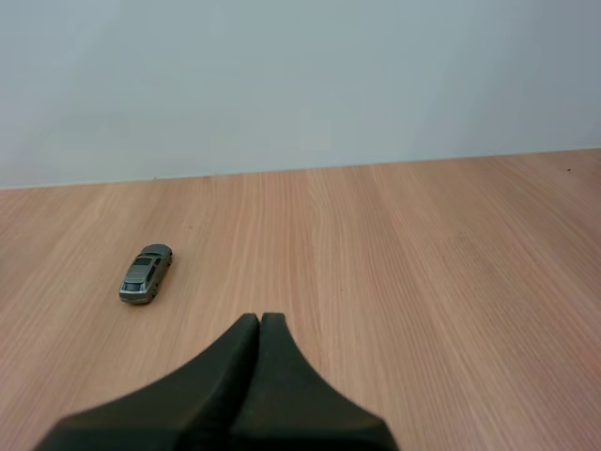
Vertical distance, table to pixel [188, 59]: 14.4 centimetres
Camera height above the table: 21.9 centimetres
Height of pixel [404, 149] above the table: 1.8 centimetres
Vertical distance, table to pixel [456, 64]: 12.0 centimetres
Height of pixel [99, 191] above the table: 0.0 centimetres
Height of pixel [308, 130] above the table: 5.3 centimetres
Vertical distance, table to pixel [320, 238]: 0.0 centimetres
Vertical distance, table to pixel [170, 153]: 3.4 centimetres
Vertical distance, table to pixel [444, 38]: 14.8 centimetres
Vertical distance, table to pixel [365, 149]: 2.2 centimetres
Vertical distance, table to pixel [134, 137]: 6.0 centimetres
